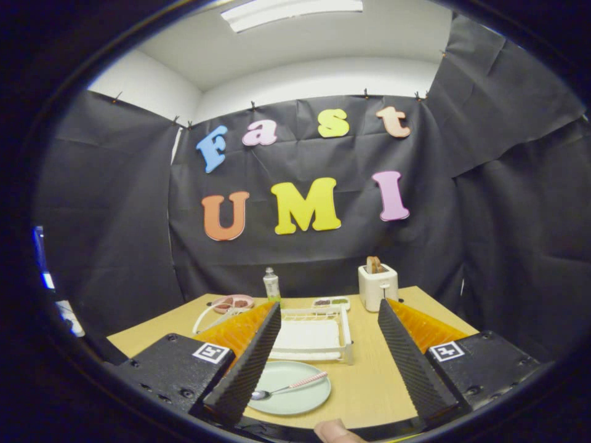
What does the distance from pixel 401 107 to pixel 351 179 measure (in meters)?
0.72

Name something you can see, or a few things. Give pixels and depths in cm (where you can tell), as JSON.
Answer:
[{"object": "white toaster", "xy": [378, 285], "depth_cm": 59.1}, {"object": "pale green plate", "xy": [295, 387]}, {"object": "pink dish", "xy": [231, 303], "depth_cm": 79.1}, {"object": "small tray", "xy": [330, 303], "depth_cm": 73.9}, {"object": "white wire basket", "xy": [212, 317]}, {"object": "white dish rack", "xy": [316, 335], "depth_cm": 49.0}]

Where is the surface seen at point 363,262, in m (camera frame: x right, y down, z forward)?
(0.330, 0.232, 0.917)

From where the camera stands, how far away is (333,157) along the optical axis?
999mm

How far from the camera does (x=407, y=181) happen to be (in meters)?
0.91

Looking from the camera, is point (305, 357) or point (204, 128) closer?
point (305, 357)

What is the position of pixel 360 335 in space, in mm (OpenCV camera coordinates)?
(168, 375, 453)

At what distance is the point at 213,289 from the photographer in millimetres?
1027

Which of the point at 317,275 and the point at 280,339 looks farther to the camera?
the point at 317,275

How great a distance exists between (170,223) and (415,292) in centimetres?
142.2

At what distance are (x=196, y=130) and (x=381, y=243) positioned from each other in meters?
1.54

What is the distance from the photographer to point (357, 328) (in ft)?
1.65

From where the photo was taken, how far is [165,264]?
98.9 cm

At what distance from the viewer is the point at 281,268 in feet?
3.22

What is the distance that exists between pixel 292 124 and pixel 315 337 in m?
1.21

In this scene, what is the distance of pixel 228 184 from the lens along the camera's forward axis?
1085 mm

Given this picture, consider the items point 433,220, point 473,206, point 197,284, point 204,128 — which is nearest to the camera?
point 473,206

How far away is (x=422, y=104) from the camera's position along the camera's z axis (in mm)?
918
